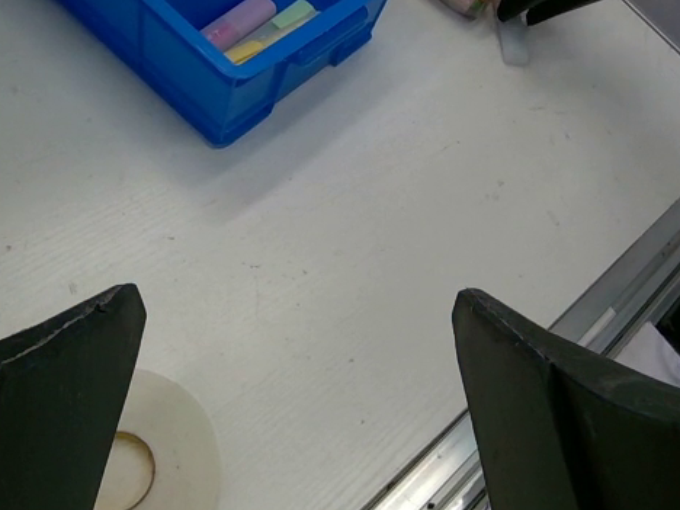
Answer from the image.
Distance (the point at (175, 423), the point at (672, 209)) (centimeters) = 46.3
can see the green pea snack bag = no
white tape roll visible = yes
